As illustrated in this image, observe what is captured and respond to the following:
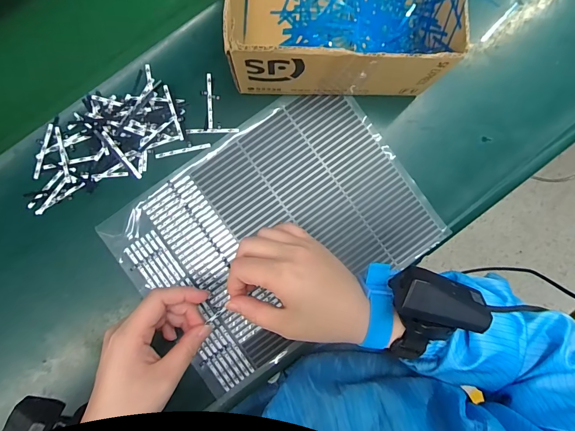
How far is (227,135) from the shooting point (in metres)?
0.375

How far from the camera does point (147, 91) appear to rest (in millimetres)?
372

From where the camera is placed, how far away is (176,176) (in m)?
0.373

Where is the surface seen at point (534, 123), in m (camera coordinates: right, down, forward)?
(0.277, -0.103, 0.388)

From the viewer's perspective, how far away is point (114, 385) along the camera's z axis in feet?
0.879

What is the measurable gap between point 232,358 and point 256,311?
4.81 inches

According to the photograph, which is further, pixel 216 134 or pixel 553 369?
pixel 216 134

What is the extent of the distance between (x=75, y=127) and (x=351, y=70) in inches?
11.50

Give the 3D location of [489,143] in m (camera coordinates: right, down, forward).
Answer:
(0.225, -0.081, 0.387)

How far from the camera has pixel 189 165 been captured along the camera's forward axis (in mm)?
374

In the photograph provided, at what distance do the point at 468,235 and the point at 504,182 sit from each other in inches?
33.17

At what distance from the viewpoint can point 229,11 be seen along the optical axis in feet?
0.927

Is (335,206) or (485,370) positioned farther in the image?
(335,206)

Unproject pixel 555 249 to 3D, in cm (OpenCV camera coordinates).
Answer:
(88.2, 11.1, 113.7)

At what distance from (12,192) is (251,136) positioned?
260 millimetres

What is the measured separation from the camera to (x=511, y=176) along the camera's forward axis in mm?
384

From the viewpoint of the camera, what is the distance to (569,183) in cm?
114.5

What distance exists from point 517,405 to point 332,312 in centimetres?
16.0

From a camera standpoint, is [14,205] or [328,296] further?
[14,205]

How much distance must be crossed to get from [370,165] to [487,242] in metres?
0.957

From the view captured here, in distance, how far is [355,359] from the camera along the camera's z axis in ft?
1.226
